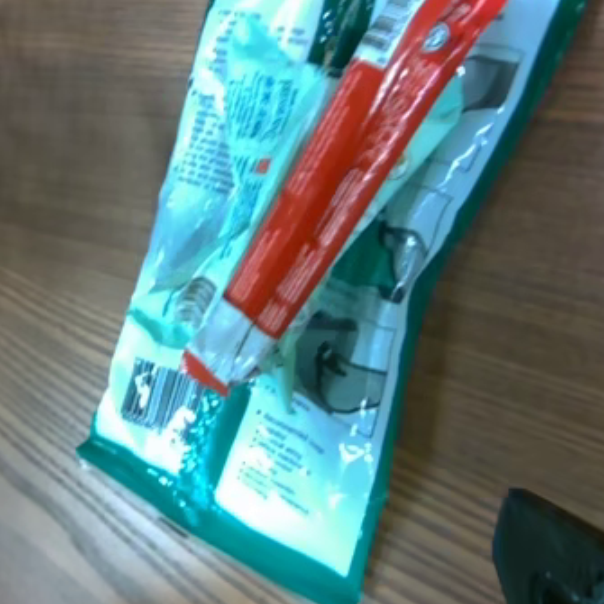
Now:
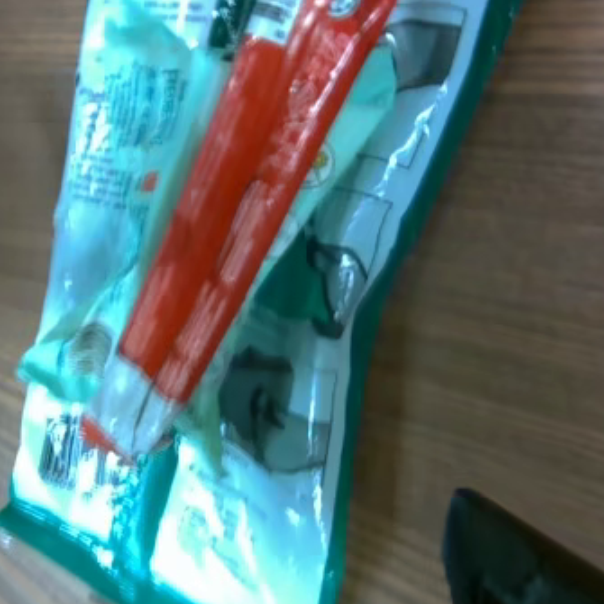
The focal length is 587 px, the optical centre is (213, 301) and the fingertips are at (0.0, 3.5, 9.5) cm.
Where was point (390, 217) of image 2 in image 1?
[449, 209]
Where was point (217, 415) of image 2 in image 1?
[294, 359]
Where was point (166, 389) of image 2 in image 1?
[264, 327]
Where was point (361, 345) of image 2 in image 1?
[416, 310]
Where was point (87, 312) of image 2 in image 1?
[197, 267]
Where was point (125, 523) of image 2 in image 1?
[194, 458]
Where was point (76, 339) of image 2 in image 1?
[184, 290]
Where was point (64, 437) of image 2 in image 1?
[147, 381]
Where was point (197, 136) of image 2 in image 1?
[305, 132]
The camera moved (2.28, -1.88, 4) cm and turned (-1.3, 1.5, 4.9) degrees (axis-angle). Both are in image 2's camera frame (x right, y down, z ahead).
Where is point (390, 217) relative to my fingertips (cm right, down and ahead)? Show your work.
Same point in image 1: (449, 209)
Lens distortion: small
With the camera's turn undone = (449, 209) rotated by (1.3, -1.5, -4.9) degrees = (423, 177)
Shift in y = 177 − 217 = -40 px
Pixels from centre = 177 − 301 = -124 px
Depth = (focal length × move down − pixels from centre × move ahead) ÷ shift = (587 × (-1.88) − (-124) × 4) ÷ (-40) = (-1103.56 − (-496)) ÷ (-40) = -607.56 ÷ (-40) = 15.2 cm
Right of the camera = (x − centre x) × depth ÷ focal length = (390 − 213) × 15.2 ÷ 587 = 4.6 cm
Down from the camera = (y − centre y) × depth ÷ focal length = (217 − 301) × 15.2 ÷ 587 = -2.2 cm
From the fingertips = (right, down, depth) − fingertips = (4.6, -2.2, 15.2) − (0.0, 3.5, 9.5) = (4.6, -5.7, 5.7) cm
Would the fingertips close on that exact spot? no
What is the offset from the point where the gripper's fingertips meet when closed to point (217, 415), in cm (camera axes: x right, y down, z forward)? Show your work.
Same point in image 1: (294, 359)
Lens distortion: small
With the camera's turn undone = (294, 359) rotated by (1.3, -1.5, -4.9) degrees = (282, 339)
Shift in y = 339 − 415 = -76 px
Pixels from centre = 339 − 301 = 38 px
Depth = (focal length × move down − pixels from centre × move ahead) ÷ shift = (587 × (-1.88) − 38 × 4) ÷ (-76) = (-1103.56 − 152) ÷ (-76) = -1255.56 ÷ (-76) = 16.5 cm
Right of the camera = (x − centre x) × depth ÷ focal length = (217 − 213) × 16.5 ÷ 587 = 0.1 cm
Down from the camera = (y − centre y) × depth ÷ focal length = (415 − 301) × 16.5 ÷ 587 = 3.2 cm
From the fingertips = (right, down, depth) − fingertips = (0.1, 3.2, 16.5) − (0.0, 3.5, 9.5) = (0.1, -0.3, 7.0) cm
Would the fingertips close on that exact spot? no
